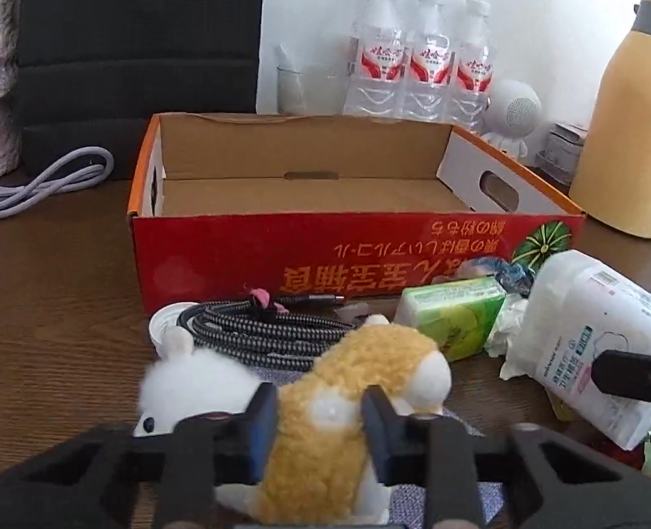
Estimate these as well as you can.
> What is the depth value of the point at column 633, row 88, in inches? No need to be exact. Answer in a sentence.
From the lens, the point at column 633, row 88 is about 17 inches away.
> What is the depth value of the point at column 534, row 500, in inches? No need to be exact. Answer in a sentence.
From the lens, the point at column 534, row 500 is about 3 inches away.
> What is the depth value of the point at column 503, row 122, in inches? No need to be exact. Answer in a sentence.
From the lens, the point at column 503, row 122 is about 22 inches away.
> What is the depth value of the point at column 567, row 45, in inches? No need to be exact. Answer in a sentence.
From the lens, the point at column 567, row 45 is about 23 inches away.
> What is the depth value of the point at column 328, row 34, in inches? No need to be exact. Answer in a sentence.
From the lens, the point at column 328, row 34 is about 21 inches away.
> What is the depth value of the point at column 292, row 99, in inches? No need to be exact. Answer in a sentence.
From the lens, the point at column 292, row 99 is about 20 inches away.
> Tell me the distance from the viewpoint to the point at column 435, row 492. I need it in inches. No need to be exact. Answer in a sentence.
Along the camera's viewing axis, the point at column 435, row 492 is 3 inches out.
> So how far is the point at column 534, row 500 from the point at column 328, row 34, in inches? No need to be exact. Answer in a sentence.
Between the point at column 534, row 500 and the point at column 328, row 34, the distance is 22 inches.
